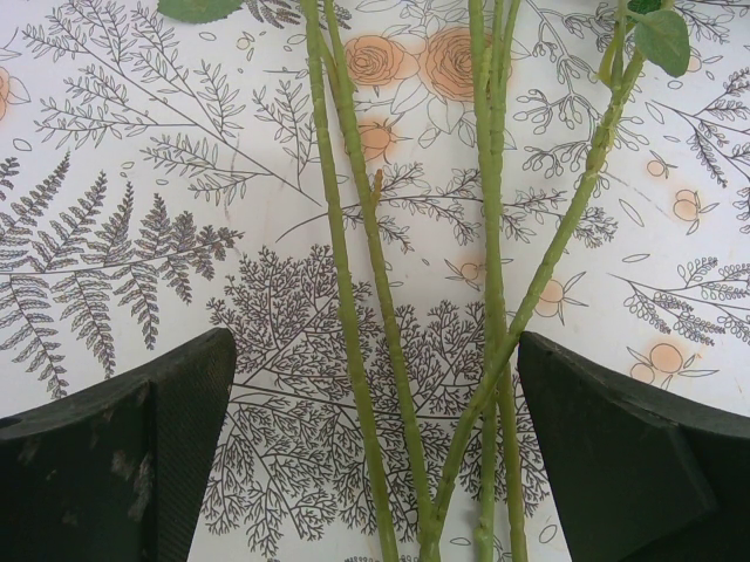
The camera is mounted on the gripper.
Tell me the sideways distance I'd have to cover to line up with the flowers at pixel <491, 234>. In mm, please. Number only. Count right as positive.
44
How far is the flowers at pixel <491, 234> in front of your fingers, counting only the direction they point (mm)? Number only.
45
